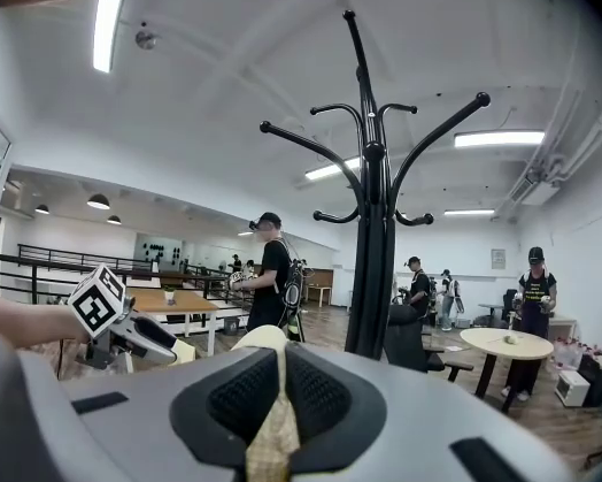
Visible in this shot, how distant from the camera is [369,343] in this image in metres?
0.224

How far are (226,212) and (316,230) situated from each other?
110.49 inches

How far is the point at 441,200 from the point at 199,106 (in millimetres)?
5696

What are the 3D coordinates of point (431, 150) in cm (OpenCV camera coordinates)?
(230.9, -162.4, 254.9)

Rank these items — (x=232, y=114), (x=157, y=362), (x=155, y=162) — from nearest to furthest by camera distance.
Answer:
(x=157, y=362) → (x=155, y=162) → (x=232, y=114)

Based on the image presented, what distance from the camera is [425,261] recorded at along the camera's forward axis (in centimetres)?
444.6

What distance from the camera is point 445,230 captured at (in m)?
4.259

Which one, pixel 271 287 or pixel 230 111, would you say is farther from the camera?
pixel 230 111

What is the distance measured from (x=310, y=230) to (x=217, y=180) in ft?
9.085

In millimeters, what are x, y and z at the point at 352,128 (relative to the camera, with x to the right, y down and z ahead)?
(877, -1895, 2649)

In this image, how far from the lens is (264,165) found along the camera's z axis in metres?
3.689

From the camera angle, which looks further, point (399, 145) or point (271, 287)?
point (399, 145)

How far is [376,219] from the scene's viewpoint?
0.250 meters

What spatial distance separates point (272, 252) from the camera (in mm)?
1331

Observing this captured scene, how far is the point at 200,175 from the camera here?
263.2cm

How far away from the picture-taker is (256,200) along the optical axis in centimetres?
351.2

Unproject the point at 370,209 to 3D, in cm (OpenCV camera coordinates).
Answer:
(10.5, -4.7, 25.5)

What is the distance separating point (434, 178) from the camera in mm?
3279

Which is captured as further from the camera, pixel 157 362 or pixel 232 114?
pixel 232 114

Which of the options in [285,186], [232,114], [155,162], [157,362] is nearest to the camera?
[157,362]

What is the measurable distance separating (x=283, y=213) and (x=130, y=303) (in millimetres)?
3953

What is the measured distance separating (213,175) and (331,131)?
7.283 feet

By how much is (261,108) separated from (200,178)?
152.0 centimetres
